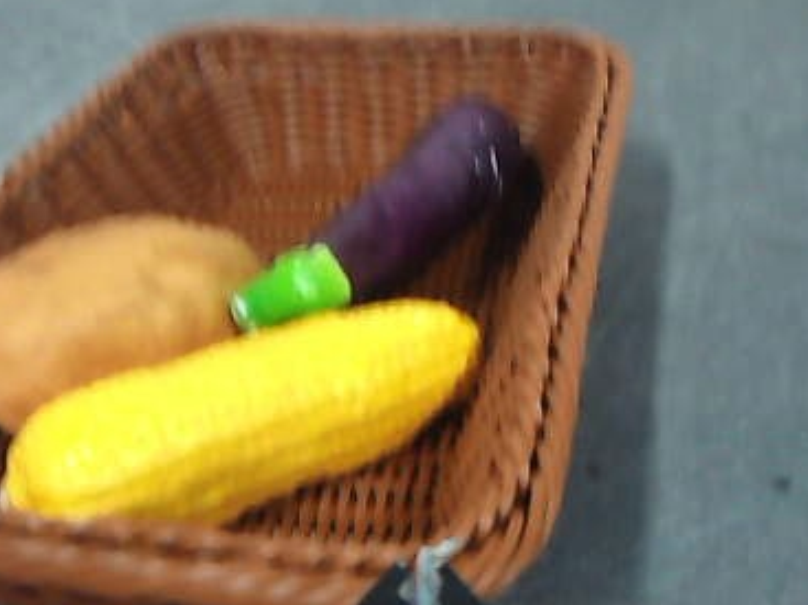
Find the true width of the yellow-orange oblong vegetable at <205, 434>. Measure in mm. About 42 mm
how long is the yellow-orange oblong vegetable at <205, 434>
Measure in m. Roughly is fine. About 0.13 m
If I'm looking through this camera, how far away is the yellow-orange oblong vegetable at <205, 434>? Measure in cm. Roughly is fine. About 24 cm
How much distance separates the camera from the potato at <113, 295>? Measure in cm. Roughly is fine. About 25 cm
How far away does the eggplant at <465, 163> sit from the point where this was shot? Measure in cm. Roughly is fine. About 33 cm
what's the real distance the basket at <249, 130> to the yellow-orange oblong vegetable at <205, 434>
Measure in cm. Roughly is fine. About 21 cm
